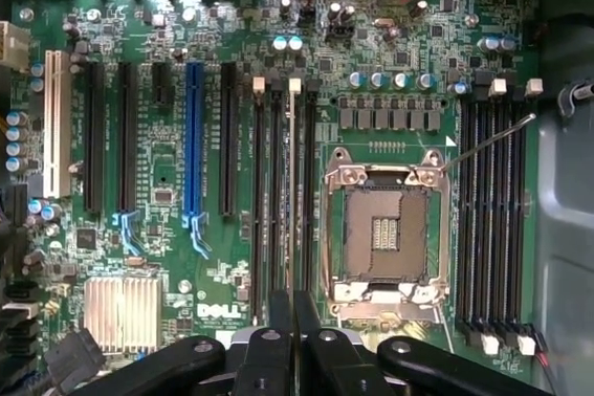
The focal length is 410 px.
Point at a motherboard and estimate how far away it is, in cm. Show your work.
Pixel: (218, 154)
Opposite edges: (10, 159), (536, 173)
Span in the image = √((536 − 10)² + (173 − 159)²) = 526 px
Actual span ≈ 31.7 cm
Distance from the camera = focal length × actual span / span in the image = 410 × 31.7 / 526 = 24.7 cm
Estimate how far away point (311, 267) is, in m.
0.250
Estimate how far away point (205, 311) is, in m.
0.253
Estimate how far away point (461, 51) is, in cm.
24.9
